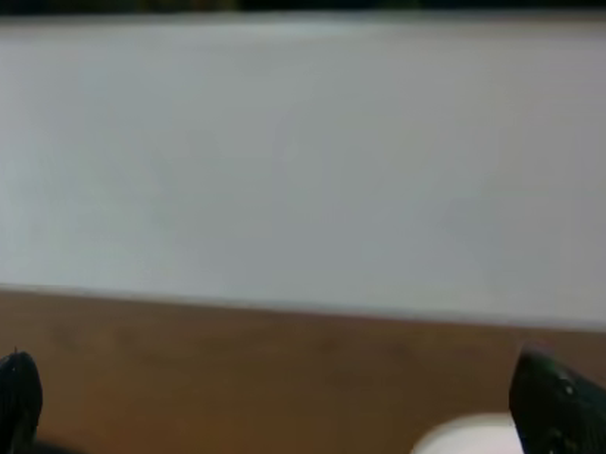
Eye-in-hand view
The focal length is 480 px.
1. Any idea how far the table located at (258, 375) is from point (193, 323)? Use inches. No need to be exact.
5 in
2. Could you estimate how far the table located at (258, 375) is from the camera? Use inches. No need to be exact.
20 in
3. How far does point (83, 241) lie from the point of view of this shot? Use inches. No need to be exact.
26 in
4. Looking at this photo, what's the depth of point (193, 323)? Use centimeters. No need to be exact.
59 cm
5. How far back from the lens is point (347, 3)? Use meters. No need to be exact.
0.58 m
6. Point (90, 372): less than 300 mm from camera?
Nope
